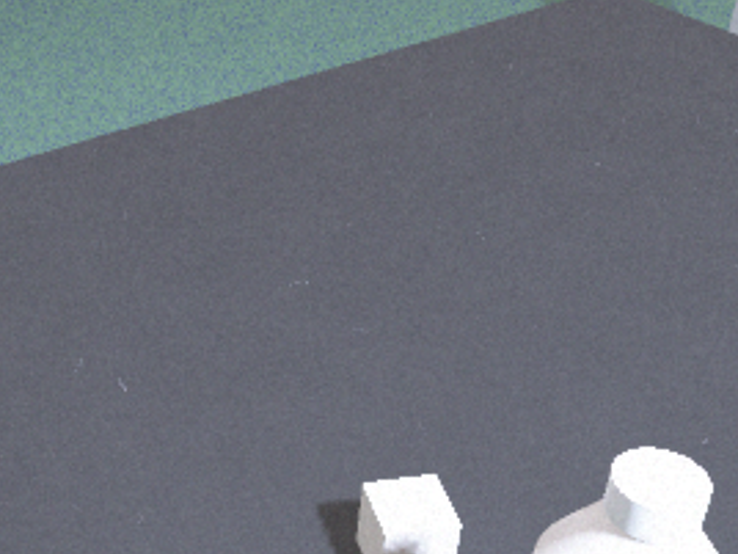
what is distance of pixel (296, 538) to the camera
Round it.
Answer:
56 cm.
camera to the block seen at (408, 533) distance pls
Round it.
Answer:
52 cm.
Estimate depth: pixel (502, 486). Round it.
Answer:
60 cm.
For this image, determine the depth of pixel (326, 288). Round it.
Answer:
73 cm.
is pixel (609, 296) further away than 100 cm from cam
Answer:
No.
